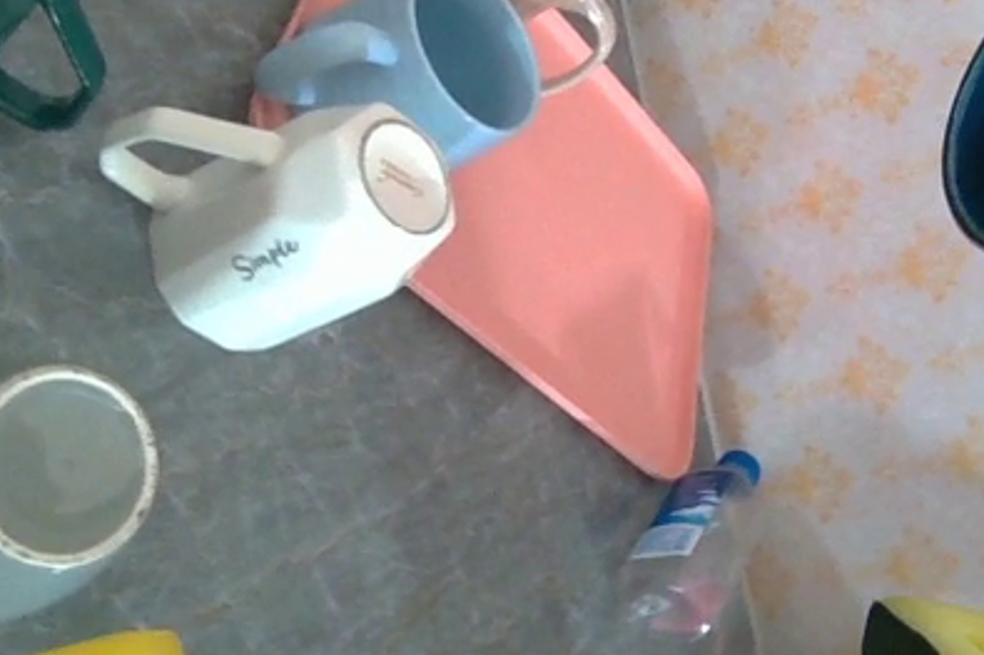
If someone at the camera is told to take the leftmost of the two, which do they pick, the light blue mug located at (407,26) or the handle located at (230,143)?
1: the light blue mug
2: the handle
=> 2: the handle
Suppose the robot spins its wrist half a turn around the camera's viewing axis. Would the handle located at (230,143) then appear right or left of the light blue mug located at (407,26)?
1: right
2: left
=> 1: right
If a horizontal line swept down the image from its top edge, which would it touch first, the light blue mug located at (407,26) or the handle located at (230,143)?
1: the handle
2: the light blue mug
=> 2: the light blue mug
